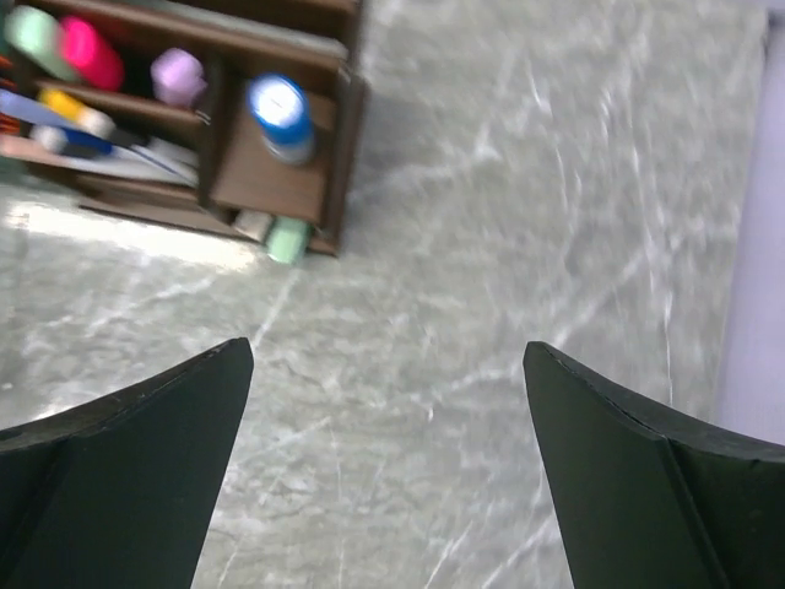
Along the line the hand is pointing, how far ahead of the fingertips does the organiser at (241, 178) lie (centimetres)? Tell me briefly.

16.7 cm.

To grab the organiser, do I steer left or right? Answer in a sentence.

The answer is left.

